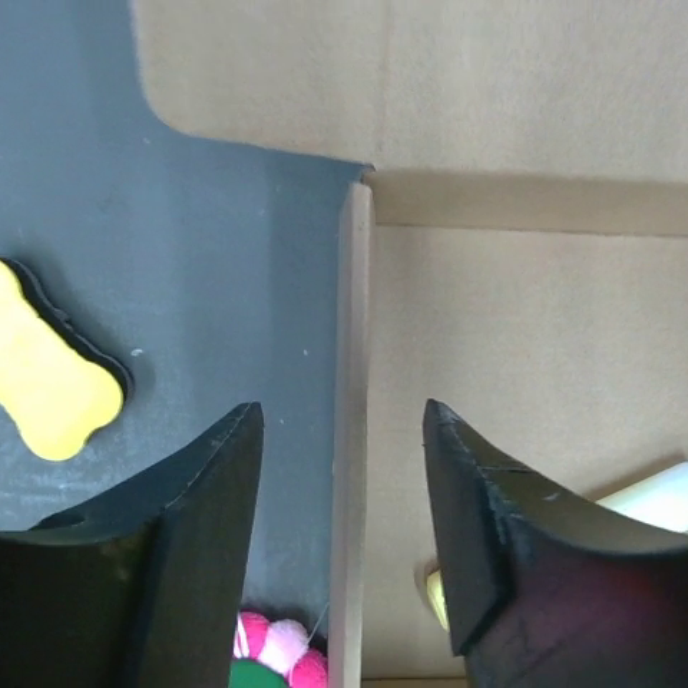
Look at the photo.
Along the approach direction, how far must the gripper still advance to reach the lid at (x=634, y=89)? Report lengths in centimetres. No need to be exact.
Approximately 6 cm

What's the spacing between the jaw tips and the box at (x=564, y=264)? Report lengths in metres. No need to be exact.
Approximately 0.12 m

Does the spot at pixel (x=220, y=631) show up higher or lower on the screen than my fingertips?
Lower

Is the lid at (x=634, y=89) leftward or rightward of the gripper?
Right

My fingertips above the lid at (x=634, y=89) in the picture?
No

